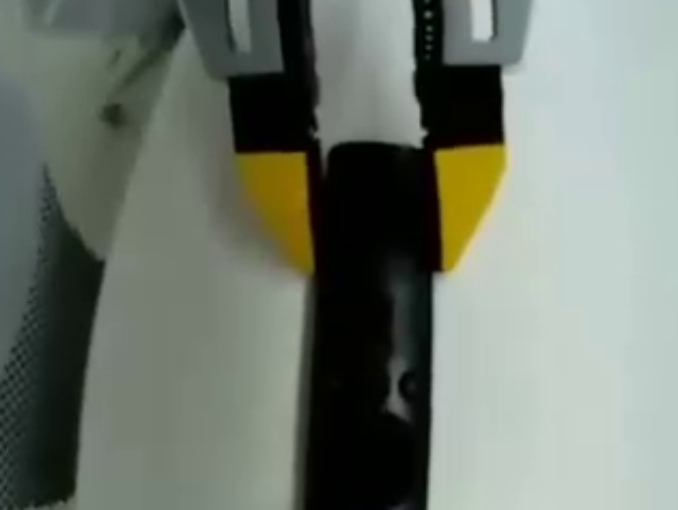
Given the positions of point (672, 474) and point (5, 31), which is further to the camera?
point (5, 31)

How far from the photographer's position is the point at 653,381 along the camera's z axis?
138 mm

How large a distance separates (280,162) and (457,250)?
62mm

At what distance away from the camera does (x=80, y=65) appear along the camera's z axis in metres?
0.907

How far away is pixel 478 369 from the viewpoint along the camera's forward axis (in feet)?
0.479

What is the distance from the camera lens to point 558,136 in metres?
0.175

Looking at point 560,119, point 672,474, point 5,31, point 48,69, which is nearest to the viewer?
point 672,474

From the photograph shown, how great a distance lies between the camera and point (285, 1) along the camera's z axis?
0.115 m

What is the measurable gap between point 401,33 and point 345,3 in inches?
1.44

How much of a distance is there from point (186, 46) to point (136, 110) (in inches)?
43.41

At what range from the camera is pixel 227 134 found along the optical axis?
0.185m

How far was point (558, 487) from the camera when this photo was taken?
0.424 ft

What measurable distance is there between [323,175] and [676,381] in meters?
0.158

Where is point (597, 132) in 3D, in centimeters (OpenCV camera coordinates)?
(11.4, -5.8, 17.6)

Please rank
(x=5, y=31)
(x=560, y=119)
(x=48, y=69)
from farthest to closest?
(x=48, y=69) → (x=5, y=31) → (x=560, y=119)

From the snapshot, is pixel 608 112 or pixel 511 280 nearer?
pixel 511 280

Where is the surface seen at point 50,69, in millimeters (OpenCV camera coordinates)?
(-667, -449, 846)

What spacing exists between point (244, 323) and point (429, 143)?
0.087 metres

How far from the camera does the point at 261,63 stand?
119mm

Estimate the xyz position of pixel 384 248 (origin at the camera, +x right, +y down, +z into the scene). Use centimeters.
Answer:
(1.5, -0.2, 14.9)

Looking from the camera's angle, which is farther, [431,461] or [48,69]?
[48,69]

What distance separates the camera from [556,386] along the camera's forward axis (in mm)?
141

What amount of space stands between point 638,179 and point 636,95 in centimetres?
5.3
